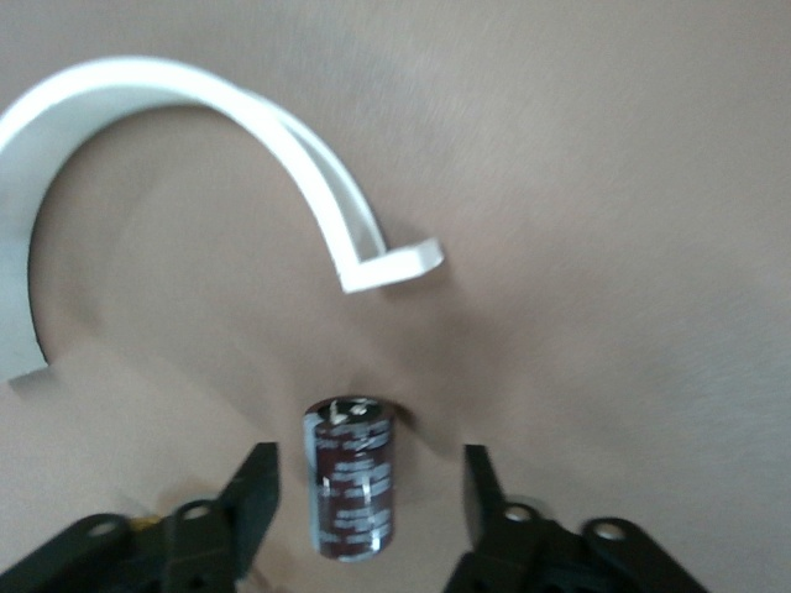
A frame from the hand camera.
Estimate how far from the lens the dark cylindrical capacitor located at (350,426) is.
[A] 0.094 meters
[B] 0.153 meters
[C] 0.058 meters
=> [B]
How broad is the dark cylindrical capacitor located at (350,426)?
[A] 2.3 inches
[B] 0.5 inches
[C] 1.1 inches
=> [C]
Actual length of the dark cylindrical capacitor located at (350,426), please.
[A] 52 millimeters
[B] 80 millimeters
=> [A]
